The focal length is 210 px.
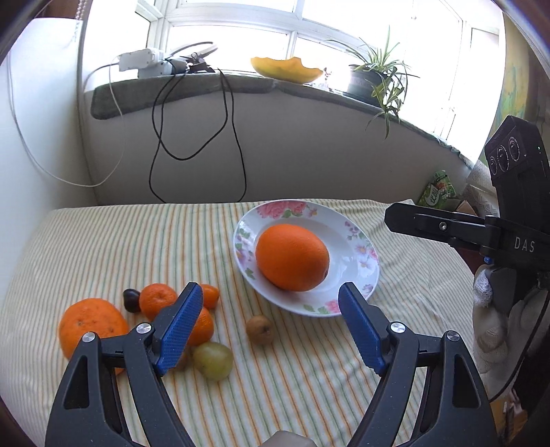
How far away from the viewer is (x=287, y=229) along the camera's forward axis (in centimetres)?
20.4

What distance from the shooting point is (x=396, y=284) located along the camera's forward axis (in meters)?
0.25

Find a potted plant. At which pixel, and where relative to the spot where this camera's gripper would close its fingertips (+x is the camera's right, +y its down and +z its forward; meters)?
(375, 79), offset (0.266, -0.414, 0.260)

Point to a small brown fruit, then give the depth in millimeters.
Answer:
[260, 329], 168 millimeters

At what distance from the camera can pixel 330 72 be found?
0.96 m

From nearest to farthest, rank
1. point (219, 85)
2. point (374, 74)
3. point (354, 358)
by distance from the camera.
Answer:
point (354, 358) → point (219, 85) → point (374, 74)

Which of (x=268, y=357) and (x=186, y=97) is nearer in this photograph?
(x=268, y=357)

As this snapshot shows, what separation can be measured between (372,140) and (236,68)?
89.6cm

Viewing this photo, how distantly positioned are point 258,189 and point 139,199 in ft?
1.06

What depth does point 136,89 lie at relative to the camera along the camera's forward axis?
306 mm

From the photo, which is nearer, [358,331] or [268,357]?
[358,331]

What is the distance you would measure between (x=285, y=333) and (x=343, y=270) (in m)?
0.11

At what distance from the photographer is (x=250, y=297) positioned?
0.702 ft

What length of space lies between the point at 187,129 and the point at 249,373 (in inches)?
17.89

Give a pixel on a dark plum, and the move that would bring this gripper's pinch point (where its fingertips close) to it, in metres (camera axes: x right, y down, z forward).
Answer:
[131, 300], offset (-0.134, 0.035, 0.033)

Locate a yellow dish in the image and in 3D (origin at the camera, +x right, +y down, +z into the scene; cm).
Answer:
(287, 69), at (3.6, -34.9, 36.6)

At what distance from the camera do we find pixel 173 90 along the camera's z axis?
0.33 m

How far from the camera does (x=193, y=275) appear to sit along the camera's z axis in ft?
0.72

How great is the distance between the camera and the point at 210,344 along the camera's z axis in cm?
14.7

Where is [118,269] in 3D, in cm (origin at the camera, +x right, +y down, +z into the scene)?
(-18.1, 4.8, 20.0)

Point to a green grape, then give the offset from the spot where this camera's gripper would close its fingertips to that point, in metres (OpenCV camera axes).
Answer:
(213, 360), offset (-0.044, 0.067, 0.005)

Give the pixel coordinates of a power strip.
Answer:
(144,64)

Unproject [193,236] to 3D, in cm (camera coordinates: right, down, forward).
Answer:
(-10.1, 1.0, 26.4)
